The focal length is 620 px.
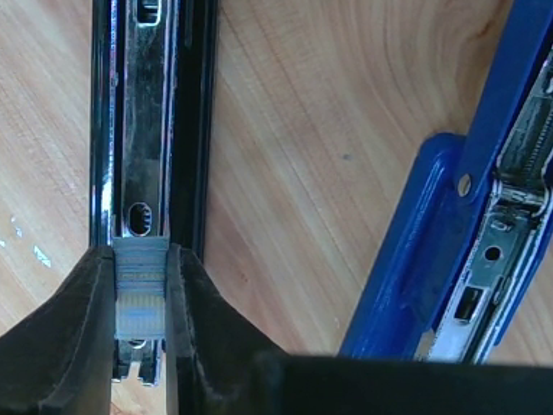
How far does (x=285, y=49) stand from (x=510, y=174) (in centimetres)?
6.4

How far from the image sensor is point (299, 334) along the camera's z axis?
213 millimetres

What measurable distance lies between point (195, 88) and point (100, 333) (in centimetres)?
7.7

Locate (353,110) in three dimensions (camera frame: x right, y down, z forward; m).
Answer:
(0.020, -0.027, 0.182)

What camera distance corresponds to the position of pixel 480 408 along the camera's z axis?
0.036 metres

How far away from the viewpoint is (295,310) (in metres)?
0.209

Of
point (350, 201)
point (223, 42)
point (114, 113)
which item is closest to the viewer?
point (114, 113)

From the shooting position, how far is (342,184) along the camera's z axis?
191 mm

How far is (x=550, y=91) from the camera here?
15.8 centimetres

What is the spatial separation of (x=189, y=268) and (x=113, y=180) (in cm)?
3.9

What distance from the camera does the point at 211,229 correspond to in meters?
0.194

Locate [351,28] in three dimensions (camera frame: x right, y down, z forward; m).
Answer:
(0.019, -0.048, 0.172)

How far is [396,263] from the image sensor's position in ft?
0.635

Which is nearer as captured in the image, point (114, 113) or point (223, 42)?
point (114, 113)

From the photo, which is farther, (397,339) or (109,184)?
(397,339)

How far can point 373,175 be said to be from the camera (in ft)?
0.626

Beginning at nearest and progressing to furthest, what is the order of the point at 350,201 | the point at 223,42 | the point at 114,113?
the point at 114,113, the point at 223,42, the point at 350,201

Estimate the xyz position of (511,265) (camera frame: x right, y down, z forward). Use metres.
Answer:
(0.058, 0.015, 0.176)

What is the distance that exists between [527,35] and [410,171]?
49mm

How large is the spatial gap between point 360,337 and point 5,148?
0.125 metres

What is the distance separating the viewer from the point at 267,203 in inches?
7.55

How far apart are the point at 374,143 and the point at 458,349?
0.200 feet

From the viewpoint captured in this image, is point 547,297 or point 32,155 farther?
point 547,297
